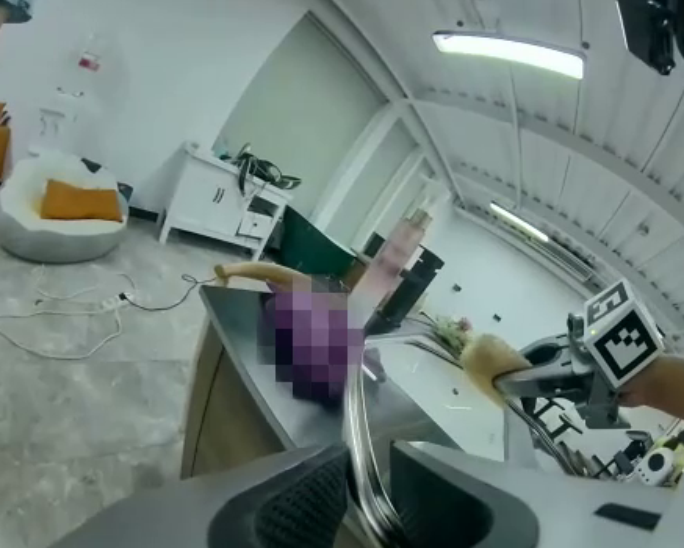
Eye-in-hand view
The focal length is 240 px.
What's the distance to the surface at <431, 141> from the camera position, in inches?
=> 149.6
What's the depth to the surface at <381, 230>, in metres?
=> 4.593
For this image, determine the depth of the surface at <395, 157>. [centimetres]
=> 380.6
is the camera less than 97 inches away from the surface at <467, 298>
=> no
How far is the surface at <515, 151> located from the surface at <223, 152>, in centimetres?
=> 322.8
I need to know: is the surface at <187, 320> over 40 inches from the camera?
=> yes
